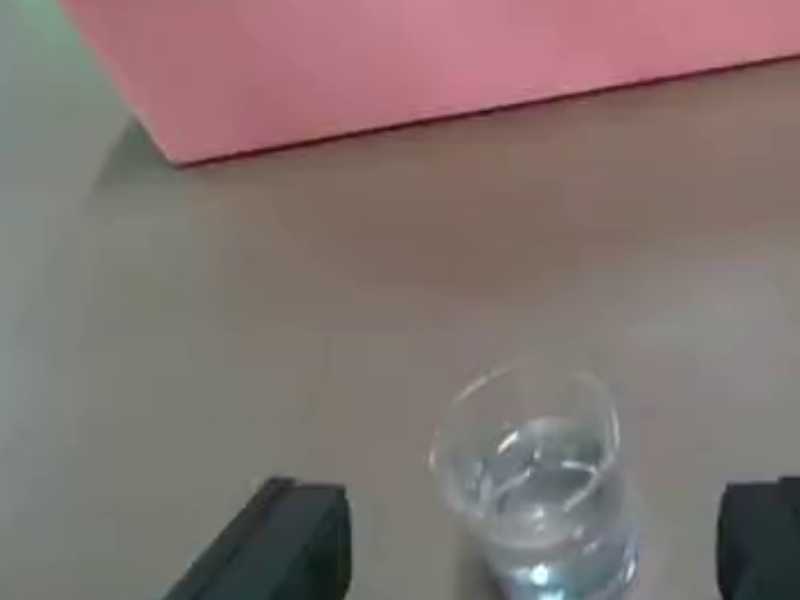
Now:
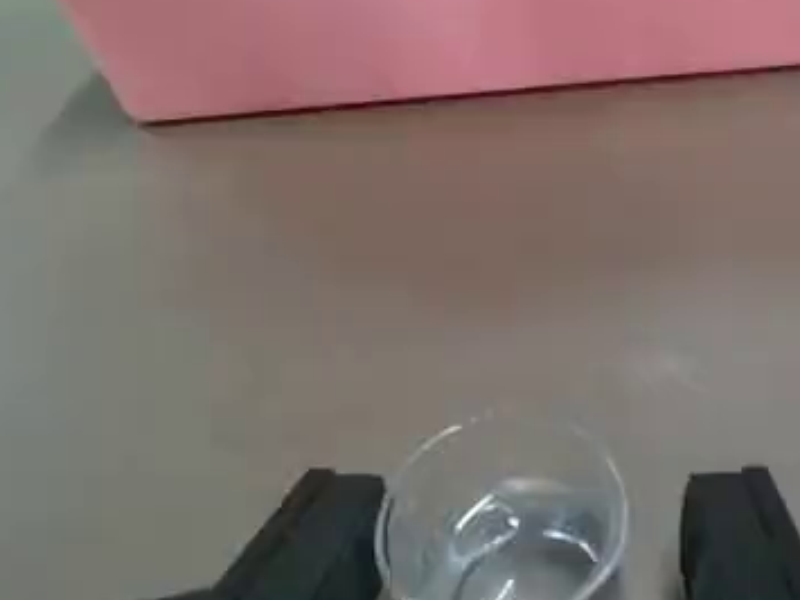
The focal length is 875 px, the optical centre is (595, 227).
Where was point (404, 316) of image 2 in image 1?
[430, 310]
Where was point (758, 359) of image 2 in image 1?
[730, 318]
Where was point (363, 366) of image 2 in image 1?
[401, 353]
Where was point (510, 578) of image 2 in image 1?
[537, 504]
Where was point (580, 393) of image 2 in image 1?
[583, 358]
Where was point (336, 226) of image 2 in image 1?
[364, 239]
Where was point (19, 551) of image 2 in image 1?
[136, 524]
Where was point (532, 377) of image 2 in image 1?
[543, 349]
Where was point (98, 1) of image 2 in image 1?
[137, 61]
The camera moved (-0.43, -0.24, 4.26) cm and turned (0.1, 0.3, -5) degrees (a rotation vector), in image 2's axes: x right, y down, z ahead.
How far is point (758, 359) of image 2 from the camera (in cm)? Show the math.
Match in image 1: (730, 318)
Lens distortion: small
Corrected for the turn = (730, 318) rotated by (-0.1, -0.3, 5) degrees = (717, 331)
Shift in x = 717 - 758 = -41 px
Pixels from centre = 717 - 595 = 122 px
Depth = (focal length · move right - pixels from centre · move ahead) / shift = (875 · (-0.43) - 122 · 4.26) / (-41) = (-376.25 - 519.72) / (-41) = -895.97 / (-41) = 21.9 cm
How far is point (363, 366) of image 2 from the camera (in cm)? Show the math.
Match in image 1: (401, 353)
Lens distortion: small
Corrected for the turn = (401, 353) rotated by (-0.1, -0.3, 5) degrees = (386, 337)
Shift in y = 337 - 366 = -29 px
Pixels from centre = 337 - 227 = 110 px
Depth = (focal length · move down - pixels from centre · move ahead) / shift = (875 · (-0.24) - 110 · 4.26) / (-29) = (-210 - 468.6) / (-29) = -678.6 / (-29) = 23.4 cm
